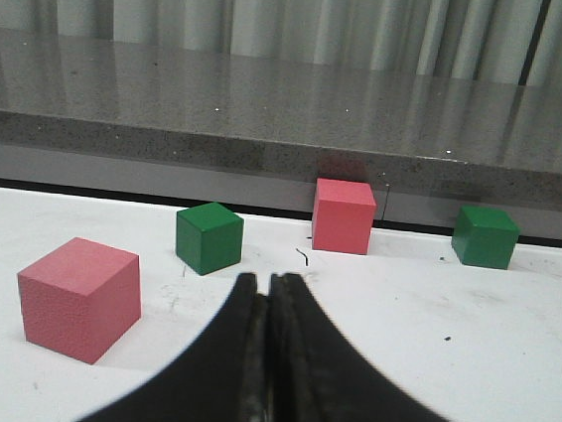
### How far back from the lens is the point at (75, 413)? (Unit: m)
That's 0.31 metres.

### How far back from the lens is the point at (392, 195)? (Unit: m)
That's 0.58 metres.

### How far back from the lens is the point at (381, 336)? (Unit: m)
That's 0.41 metres.

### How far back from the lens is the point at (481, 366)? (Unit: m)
That's 0.39 metres.

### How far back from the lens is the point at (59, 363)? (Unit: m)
That's 0.35 metres.

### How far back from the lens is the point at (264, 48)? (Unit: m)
That's 1.15 metres.

